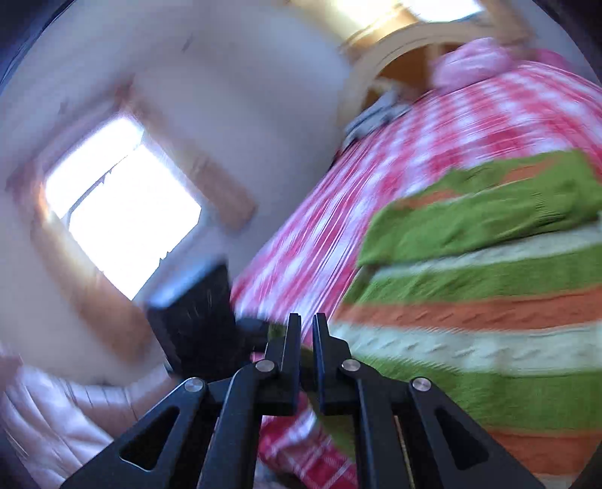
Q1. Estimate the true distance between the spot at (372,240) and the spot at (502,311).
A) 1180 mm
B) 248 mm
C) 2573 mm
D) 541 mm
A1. B) 248 mm

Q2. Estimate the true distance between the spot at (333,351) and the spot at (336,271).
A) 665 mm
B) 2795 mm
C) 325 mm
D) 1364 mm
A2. C) 325 mm

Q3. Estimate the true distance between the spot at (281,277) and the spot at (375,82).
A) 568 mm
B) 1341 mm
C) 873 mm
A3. B) 1341 mm

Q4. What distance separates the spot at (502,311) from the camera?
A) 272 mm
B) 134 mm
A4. B) 134 mm

